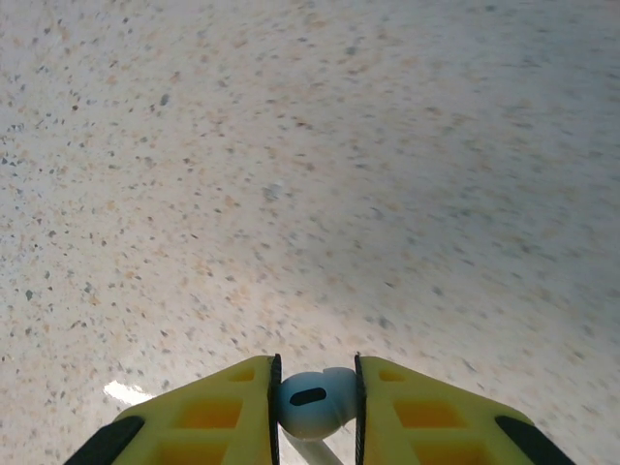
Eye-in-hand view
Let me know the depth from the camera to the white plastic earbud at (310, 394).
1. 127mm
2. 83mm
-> 2. 83mm
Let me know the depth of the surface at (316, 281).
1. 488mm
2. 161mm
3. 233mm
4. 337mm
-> 2. 161mm
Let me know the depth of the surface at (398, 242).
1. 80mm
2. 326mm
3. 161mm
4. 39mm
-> 3. 161mm
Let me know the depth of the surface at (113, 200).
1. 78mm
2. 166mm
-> 2. 166mm
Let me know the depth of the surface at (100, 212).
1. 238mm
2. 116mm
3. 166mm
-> 3. 166mm
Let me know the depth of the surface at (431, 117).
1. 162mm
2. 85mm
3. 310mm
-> 1. 162mm
